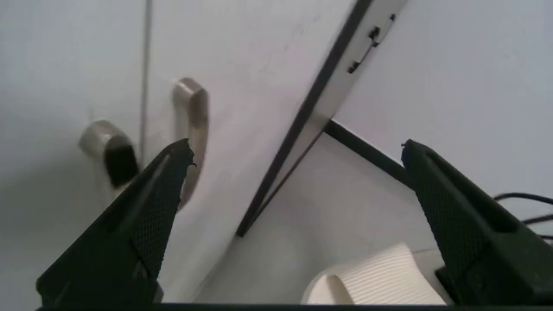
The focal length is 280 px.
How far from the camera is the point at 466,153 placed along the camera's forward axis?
989 millimetres
